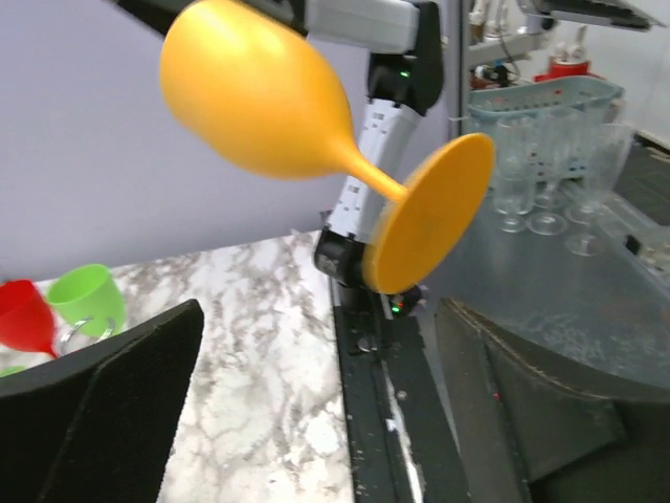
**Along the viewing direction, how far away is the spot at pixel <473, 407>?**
4.3 inches.

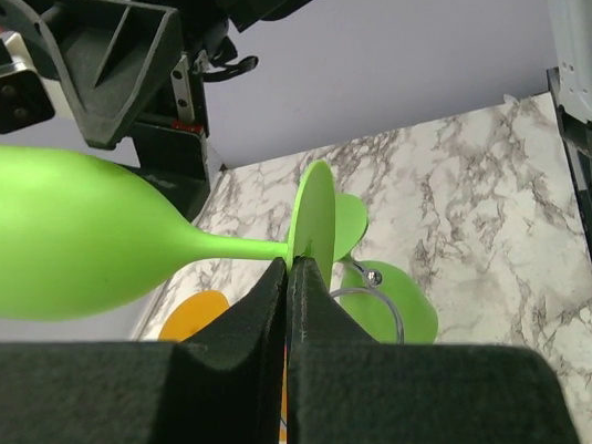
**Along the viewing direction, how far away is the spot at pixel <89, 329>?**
29.5 inches.

